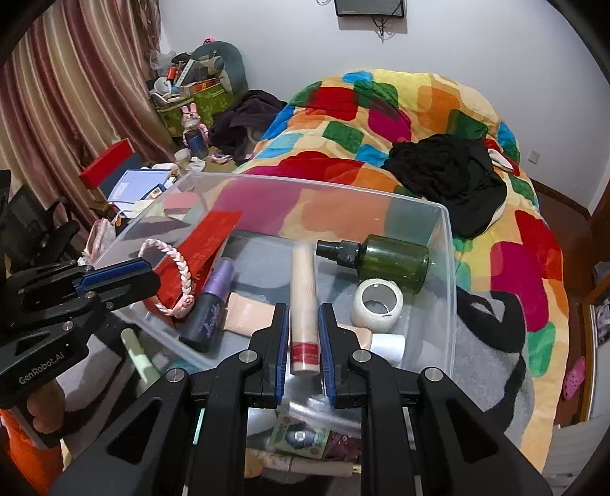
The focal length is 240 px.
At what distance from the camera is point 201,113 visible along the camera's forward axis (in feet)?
4.300

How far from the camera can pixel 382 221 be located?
0.186m

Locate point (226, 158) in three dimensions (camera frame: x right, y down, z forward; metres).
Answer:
(-0.311, -0.398, 0.906)

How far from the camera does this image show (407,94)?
537mm

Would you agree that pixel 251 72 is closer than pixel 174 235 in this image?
No

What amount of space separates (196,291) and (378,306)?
147 mm

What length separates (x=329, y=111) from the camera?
0.590 metres

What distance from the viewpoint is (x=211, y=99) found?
51.00 inches

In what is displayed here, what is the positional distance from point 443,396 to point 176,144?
2.122 m

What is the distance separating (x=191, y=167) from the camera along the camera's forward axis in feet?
2.922

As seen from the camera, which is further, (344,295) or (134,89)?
(134,89)

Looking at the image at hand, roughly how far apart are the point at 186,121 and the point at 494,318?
4.135 feet

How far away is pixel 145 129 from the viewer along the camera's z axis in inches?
51.79

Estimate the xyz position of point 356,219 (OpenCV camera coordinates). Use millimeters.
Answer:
(48, -28, 196)

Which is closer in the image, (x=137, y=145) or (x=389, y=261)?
(x=389, y=261)

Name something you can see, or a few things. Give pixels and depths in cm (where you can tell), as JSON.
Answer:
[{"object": "white tape roll", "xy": [376, 305], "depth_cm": 16.3}, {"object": "beige tube", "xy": [304, 298], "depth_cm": 12.8}, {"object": "red pouch", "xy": [206, 244], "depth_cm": 22.4}, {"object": "green spray bottle", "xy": [393, 260], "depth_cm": 17.3}, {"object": "purple-capped bottle", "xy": [214, 301], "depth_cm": 17.9}, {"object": "pink-white braided rope ring", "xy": [179, 267]}]

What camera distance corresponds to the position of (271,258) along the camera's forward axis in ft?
0.771

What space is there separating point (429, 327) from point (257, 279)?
0.505ft
